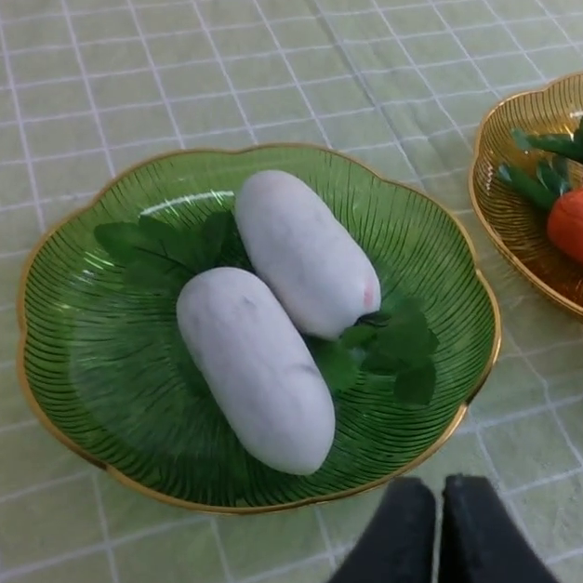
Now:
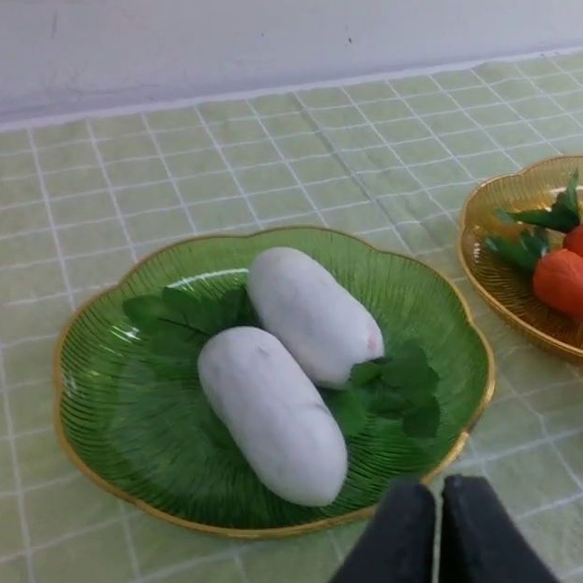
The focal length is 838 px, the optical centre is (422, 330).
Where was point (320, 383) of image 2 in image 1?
[309, 336]
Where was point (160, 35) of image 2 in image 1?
out of view
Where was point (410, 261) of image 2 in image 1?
[416, 195]
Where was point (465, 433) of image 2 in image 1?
[464, 406]
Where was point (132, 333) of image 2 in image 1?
[106, 259]
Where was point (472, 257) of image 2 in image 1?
[483, 187]
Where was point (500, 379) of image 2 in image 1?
[504, 337]
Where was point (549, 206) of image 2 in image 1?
[572, 132]
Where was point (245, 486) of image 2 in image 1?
[225, 442]
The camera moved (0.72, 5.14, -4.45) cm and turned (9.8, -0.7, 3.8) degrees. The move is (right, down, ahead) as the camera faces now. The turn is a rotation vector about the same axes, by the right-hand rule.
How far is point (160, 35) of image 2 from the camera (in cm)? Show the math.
Match in image 1: out of view, so can't triangulate
Depth ≈ 76.0 cm
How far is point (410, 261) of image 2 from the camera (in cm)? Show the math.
Match in image 1: (416, 195)
Lens distortion: small
Corrected for the turn = (416, 195) rotated by (-9.8, 0.7, -3.8) degrees = (422, 340)
Disparity in y = 340 - 261 = 79 px
Pixels from centre = 340 - 330 = 10 px
Depth = (focal length · move down - pixels from centre · move ahead) / disparity = (838 · 5.14 - 10 · (-4.45)) / 79 = (4307.32 - (-44.5)) / 79 = 4351.82 / 79 = 55.1 cm
